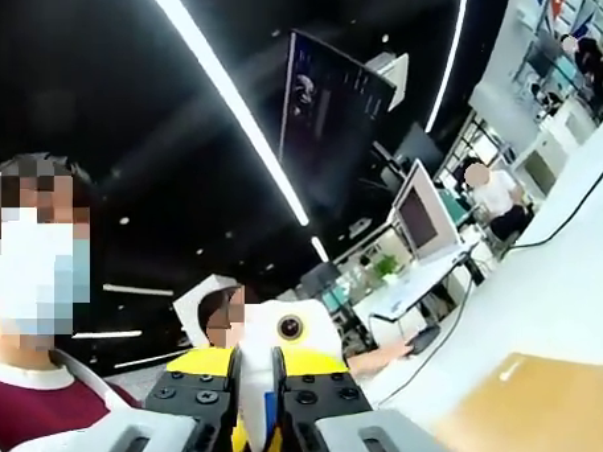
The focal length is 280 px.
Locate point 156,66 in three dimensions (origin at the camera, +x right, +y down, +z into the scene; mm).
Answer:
(-1193, -1390, 1881)

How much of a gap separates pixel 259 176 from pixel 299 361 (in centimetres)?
380.6

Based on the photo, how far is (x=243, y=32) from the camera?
2.153 metres

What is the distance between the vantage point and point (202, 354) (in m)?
0.094

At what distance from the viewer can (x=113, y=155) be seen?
2289 mm

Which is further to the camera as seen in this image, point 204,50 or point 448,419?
point 204,50

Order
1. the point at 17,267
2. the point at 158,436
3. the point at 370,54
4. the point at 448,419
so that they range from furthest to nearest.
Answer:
1. the point at 370,54
2. the point at 448,419
3. the point at 17,267
4. the point at 158,436

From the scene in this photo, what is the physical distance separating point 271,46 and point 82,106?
6.354ft

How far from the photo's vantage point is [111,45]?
4.831 feet

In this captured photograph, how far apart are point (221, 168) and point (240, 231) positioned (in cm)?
153.4

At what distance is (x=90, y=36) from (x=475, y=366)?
264.1cm

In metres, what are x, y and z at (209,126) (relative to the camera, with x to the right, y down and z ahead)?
(-0.952, -1.069, 2.718)

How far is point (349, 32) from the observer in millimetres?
2711

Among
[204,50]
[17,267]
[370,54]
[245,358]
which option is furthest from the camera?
[370,54]

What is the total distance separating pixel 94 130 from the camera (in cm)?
195.1

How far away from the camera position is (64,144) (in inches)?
71.79

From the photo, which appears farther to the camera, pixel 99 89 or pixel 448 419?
pixel 99 89

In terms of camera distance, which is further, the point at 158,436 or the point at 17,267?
the point at 17,267

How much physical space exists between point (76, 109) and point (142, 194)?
1.398 meters

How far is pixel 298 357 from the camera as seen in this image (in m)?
0.099

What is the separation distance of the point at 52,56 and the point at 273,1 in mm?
2019

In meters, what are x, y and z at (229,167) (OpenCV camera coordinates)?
(-0.888, -0.738, 3.348)

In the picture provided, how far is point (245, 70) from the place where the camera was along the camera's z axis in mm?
2514
